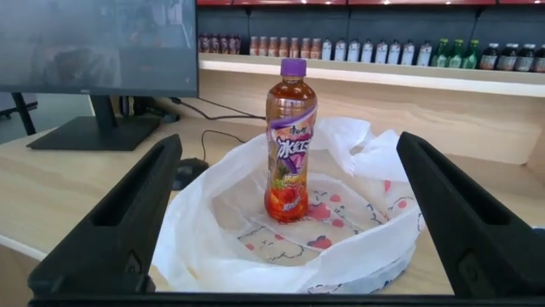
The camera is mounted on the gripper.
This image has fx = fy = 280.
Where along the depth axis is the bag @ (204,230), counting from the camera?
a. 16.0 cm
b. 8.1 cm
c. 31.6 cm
c. 31.6 cm
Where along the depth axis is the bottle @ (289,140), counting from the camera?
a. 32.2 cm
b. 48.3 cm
a. 32.2 cm
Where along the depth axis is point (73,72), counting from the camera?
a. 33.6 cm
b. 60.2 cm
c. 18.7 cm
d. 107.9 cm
b. 60.2 cm
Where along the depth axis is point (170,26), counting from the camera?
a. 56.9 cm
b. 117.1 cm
a. 56.9 cm
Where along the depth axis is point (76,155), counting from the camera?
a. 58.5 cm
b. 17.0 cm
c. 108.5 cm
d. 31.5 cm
a. 58.5 cm
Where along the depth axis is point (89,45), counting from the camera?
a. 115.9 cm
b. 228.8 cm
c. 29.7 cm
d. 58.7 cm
d. 58.7 cm
